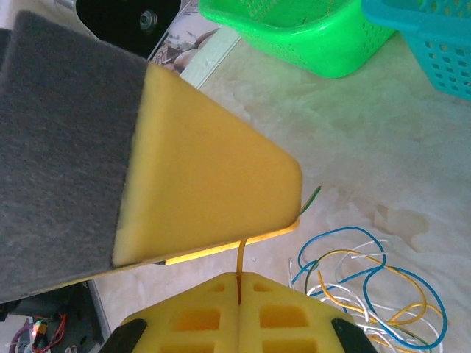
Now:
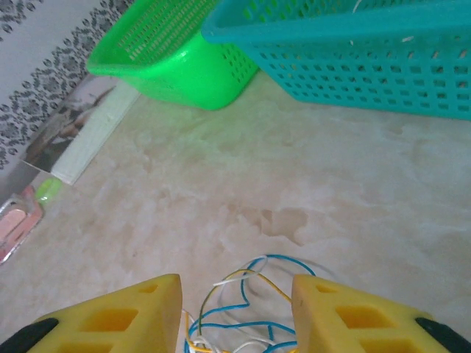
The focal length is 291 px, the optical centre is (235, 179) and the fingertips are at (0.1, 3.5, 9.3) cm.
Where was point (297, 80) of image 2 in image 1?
[451, 73]
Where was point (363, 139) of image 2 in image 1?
out of view
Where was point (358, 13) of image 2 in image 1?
out of view
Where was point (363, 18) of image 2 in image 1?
out of view
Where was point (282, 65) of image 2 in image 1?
[443, 57]
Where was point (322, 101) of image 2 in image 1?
[469, 98]
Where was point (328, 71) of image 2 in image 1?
out of view
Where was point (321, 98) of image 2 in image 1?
[470, 96]
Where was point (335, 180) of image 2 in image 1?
[468, 193]
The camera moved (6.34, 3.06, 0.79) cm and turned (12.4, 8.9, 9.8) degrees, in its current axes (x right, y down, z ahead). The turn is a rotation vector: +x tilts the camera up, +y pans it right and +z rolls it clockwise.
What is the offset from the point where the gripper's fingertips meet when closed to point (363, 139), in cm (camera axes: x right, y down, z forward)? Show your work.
Match in image 1: out of view, so can't triangulate
Depth ≈ 22.4 cm
Right of the camera = (x - centre x) · depth / focal length = (363 - 235) · 22.4 / 291 = 9.9 cm
Down from the camera = (y - centre y) · depth / focal length = (139 - 179) · 22.4 / 291 = -3.1 cm
From the fingertips = (right, down, depth) - fingertips = (9.9, -3.1, 22.4) - (0.1, 3.5, 9.3) = (9.8, -6.6, 13.1) cm
Is that point where the fingertips would close? no
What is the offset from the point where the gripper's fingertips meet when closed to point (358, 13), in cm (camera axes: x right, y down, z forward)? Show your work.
Match in image 1: out of view, so can't triangulate
Depth ≈ 13.7 cm
Right of the camera = (x - centre x) · depth / focal length = (358 - 235) · 13.7 / 291 = 5.8 cm
Down from the camera = (y - centre y) · depth / focal length = (13 - 179) · 13.7 / 291 = -7.8 cm
From the fingertips = (right, down, depth) - fingertips = (5.8, -7.8, 13.7) - (0.1, 3.5, 9.3) = (5.7, -11.3, 4.4) cm
Is that point where the fingertips would close? no
